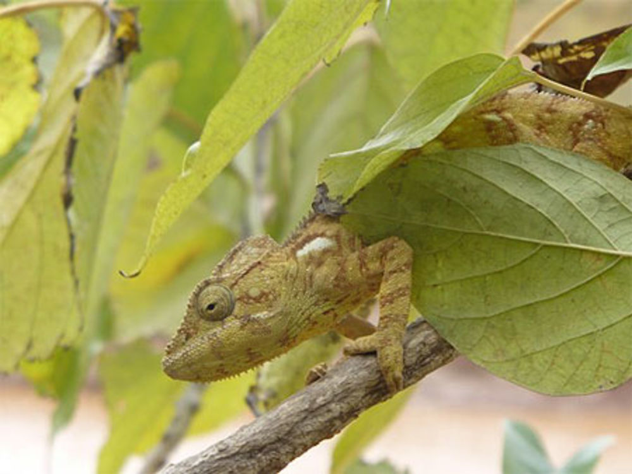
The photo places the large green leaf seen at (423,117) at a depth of 40.4 cm.
